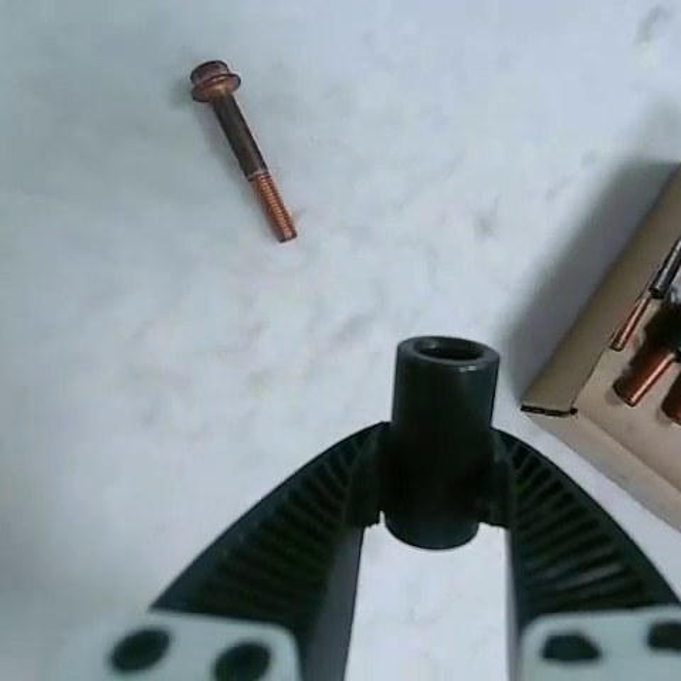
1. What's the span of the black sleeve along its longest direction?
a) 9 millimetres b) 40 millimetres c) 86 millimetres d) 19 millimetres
b)
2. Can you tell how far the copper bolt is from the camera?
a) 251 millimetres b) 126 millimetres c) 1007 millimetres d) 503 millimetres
a)
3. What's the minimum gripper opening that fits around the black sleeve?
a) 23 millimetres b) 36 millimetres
a)
